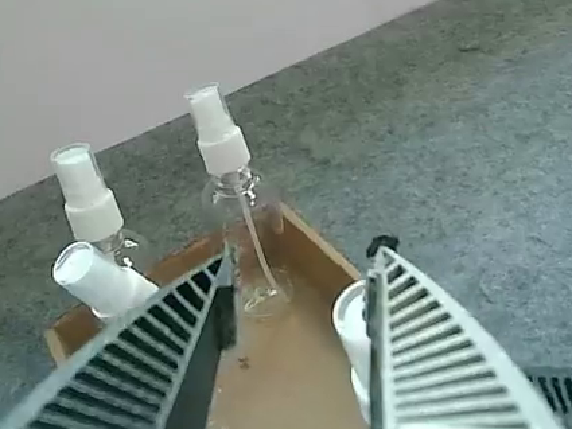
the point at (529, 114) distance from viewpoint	0.474 m.
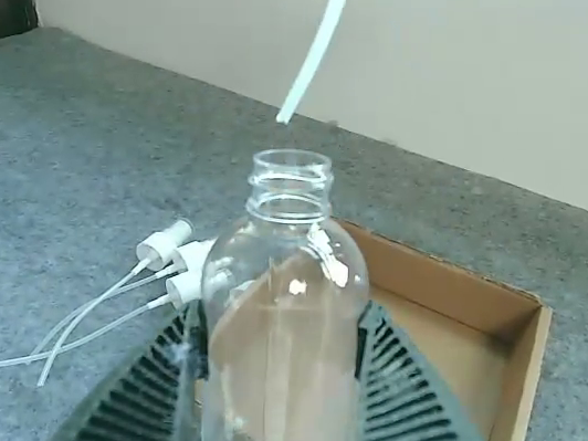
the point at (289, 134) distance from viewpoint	0.505 m.
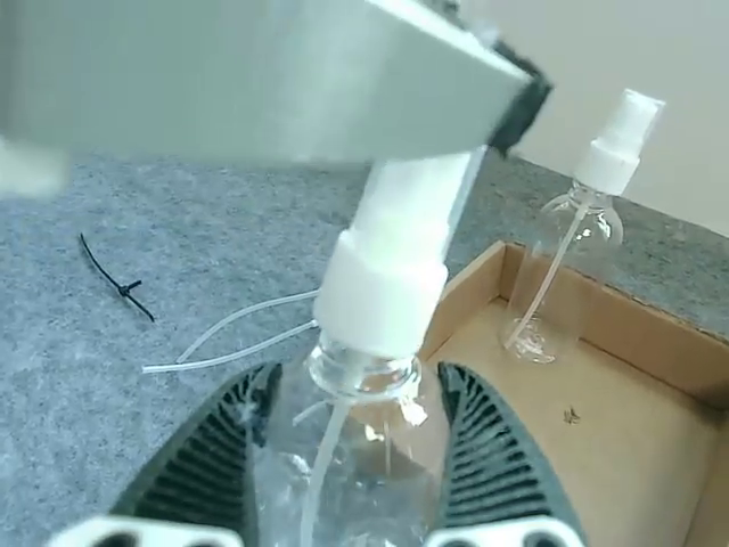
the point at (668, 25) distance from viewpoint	0.370 m.
